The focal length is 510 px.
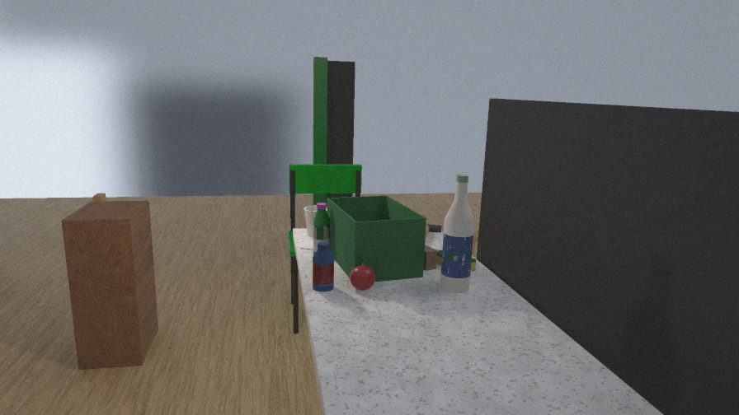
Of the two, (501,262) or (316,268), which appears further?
(501,262)

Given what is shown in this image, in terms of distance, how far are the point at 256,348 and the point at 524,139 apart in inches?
65.84

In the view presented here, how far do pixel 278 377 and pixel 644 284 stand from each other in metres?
1.660

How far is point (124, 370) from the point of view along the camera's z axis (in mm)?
2305

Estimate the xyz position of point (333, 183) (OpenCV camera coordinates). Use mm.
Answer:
(-209, -142, 2939)

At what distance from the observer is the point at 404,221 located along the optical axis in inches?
52.93

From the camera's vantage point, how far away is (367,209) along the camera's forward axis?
1624 mm

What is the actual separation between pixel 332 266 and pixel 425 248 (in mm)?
322

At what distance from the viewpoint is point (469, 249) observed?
1.284 meters

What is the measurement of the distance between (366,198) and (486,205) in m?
0.556

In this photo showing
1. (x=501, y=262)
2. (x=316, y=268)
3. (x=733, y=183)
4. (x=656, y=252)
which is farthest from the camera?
(x=501, y=262)

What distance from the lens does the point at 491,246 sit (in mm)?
1887

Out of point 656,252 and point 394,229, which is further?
point 394,229

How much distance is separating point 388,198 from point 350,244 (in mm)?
316

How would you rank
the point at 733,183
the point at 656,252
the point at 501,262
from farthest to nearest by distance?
the point at 501,262 > the point at 656,252 > the point at 733,183

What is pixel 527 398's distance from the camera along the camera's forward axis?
85.8cm

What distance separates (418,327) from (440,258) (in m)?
0.415

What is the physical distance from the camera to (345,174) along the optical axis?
2.939 meters

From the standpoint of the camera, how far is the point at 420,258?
1.386 m

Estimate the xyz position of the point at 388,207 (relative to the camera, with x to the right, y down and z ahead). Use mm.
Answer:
(60, 1, 1623)

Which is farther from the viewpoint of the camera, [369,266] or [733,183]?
[369,266]

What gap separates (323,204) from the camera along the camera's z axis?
152.3cm

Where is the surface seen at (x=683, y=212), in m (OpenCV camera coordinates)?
(0.628, 0.011, 1.011)
